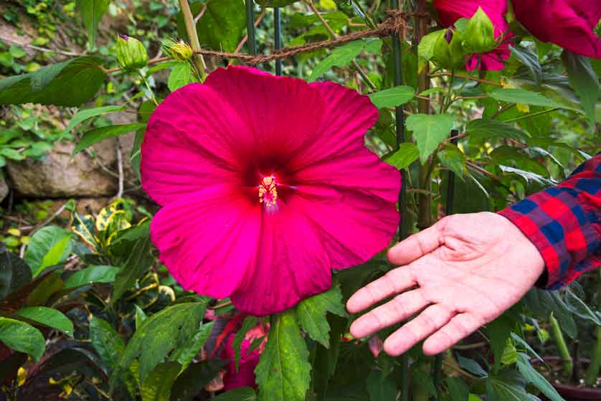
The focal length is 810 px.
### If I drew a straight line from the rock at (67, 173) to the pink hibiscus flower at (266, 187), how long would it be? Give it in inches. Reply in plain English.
roughly 46.1 in

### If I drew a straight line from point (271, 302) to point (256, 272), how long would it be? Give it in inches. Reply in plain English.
roughly 1.0 in

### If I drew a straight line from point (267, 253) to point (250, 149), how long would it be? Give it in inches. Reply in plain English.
roughly 3.3 in

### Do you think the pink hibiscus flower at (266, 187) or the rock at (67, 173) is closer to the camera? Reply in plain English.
The pink hibiscus flower is closer.

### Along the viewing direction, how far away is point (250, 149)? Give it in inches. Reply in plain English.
Around 24.8 in.

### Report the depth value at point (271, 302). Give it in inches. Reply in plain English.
It's about 24.7 in away.

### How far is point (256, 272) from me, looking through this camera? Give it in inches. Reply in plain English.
Somewhere near 24.8 in.

